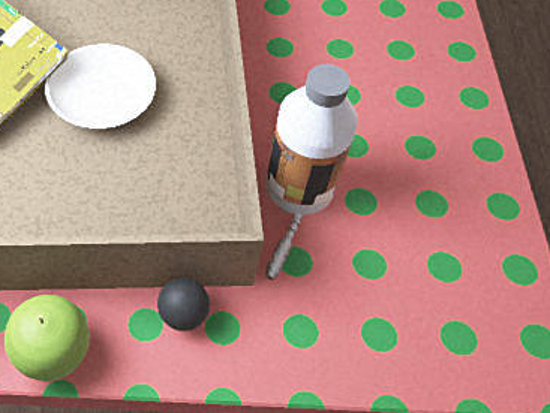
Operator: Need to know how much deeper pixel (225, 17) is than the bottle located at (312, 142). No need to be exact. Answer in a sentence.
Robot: From the camera, pixel (225, 17) is more distant than the bottle located at (312, 142) by 14cm.
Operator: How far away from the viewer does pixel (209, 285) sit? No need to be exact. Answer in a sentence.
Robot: Pixel (209, 285) has a depth from the camera of 59cm.
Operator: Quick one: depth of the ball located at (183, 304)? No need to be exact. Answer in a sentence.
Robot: The ball located at (183, 304) is at a depth of 54cm.
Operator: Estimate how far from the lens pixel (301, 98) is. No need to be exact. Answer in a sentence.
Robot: From the lens, pixel (301, 98) is about 55cm away.
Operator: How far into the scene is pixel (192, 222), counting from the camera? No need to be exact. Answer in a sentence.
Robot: The depth of pixel (192, 222) is 61cm.
